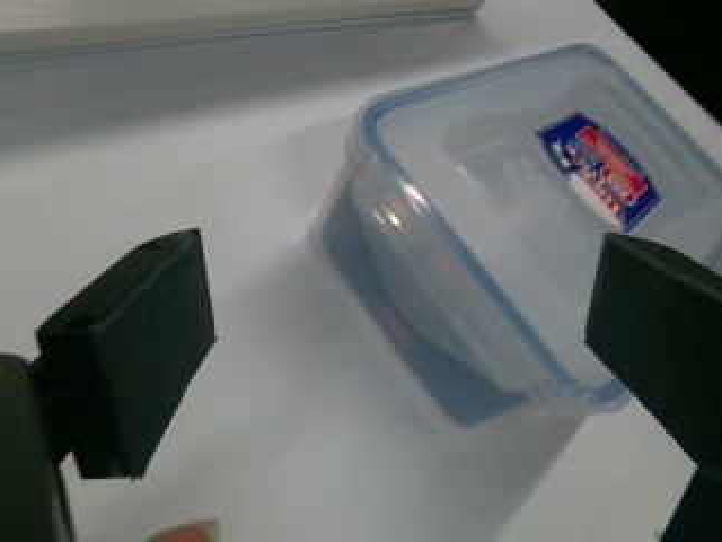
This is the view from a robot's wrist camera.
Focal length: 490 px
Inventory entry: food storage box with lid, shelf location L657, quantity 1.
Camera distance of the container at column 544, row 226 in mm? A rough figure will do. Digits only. 165
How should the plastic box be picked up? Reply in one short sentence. Grip it gently by opposite sides of the body and keep it level, rather than lifting it by the lid.
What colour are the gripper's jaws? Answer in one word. Black
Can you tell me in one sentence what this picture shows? A clear plastic box with a blue-rimmed lid and a label on top sits on a white surface, seen between two dark gripper jaws, with a fingertip at the bottom edge.
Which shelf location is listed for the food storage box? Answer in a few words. Shelf location L657
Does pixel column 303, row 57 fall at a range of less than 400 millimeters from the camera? Yep.
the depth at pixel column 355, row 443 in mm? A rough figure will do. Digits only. 177
